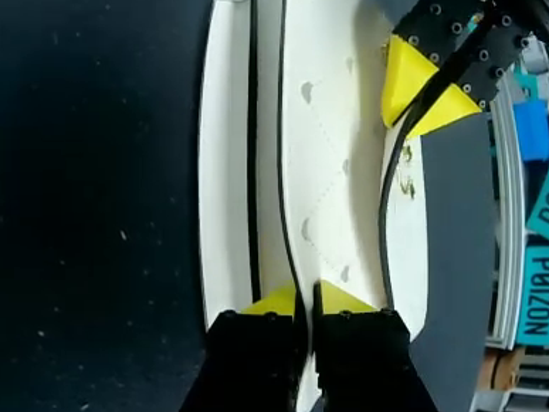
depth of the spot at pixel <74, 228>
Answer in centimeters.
The depth is 10.6 centimeters.
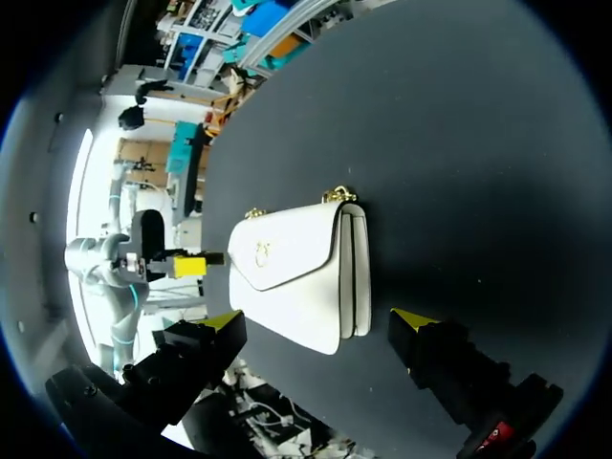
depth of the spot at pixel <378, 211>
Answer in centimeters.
The depth is 18.6 centimeters.
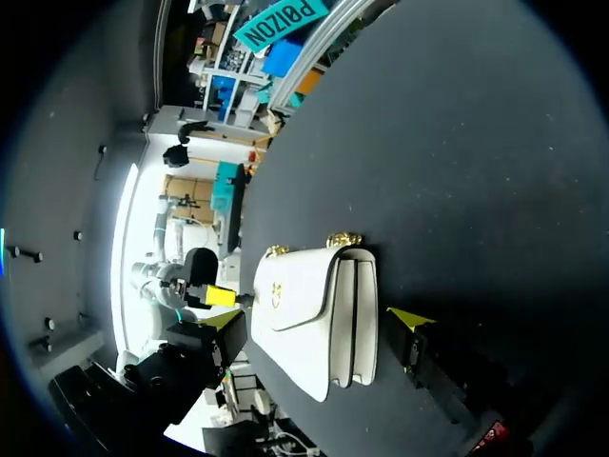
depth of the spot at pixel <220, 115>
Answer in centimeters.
The depth is 279.9 centimeters.
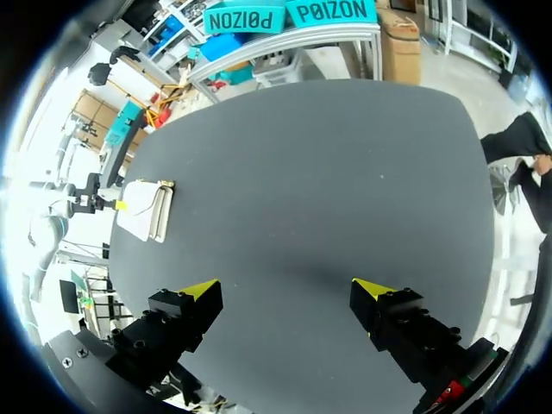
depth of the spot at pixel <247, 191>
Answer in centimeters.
The depth is 30.0 centimeters.
